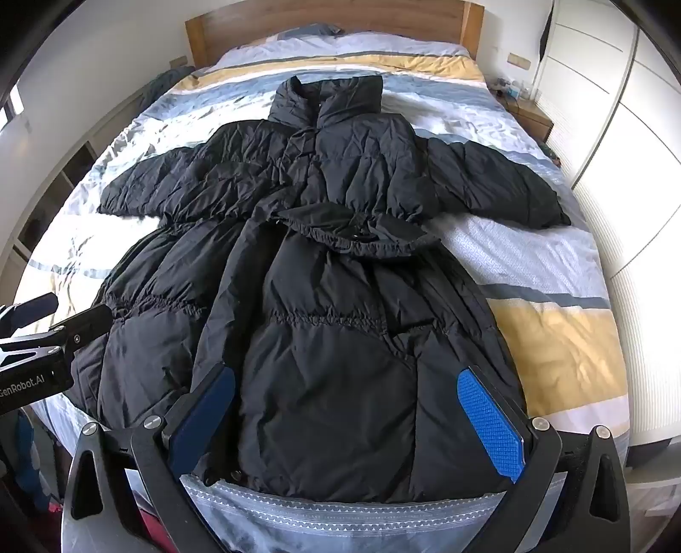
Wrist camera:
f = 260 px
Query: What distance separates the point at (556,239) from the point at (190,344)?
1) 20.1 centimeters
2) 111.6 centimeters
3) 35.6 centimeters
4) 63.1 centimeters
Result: 4
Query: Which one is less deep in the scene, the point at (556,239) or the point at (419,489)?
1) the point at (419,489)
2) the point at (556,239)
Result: 1
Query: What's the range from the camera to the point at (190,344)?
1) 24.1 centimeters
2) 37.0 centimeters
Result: 1
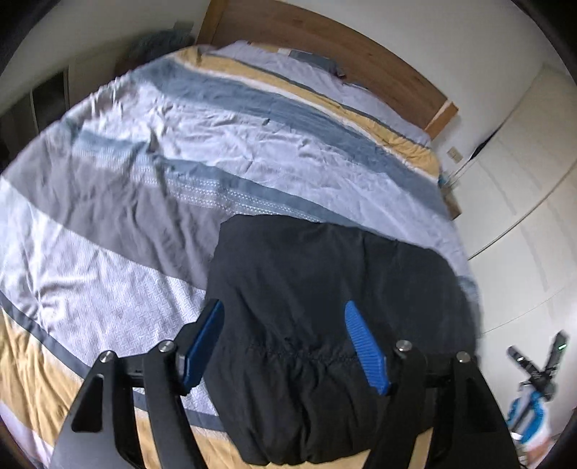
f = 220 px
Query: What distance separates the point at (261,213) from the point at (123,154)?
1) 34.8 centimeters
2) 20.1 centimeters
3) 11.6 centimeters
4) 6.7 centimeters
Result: 1
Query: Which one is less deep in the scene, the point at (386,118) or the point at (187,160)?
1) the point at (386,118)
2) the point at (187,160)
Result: 2
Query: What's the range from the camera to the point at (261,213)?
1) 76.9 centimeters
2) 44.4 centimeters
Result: 2
